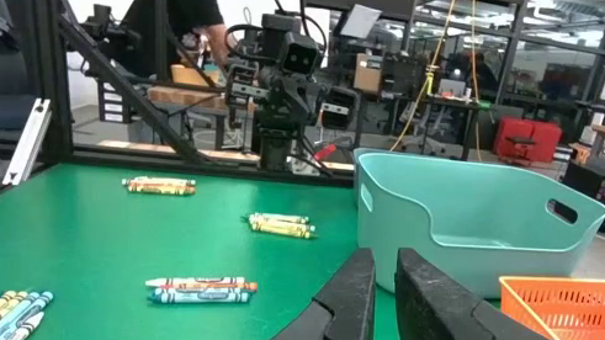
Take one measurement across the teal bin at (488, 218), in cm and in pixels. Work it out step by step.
True size ~ 25.7 cm
Edge pixels: (359, 220), (593, 235)
Apparent size = sqrt((593 - 359)**2 + (235 - 220)**2) = 234 px
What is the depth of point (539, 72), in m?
4.67
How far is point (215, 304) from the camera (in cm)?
37.8
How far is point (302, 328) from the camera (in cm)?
6.5
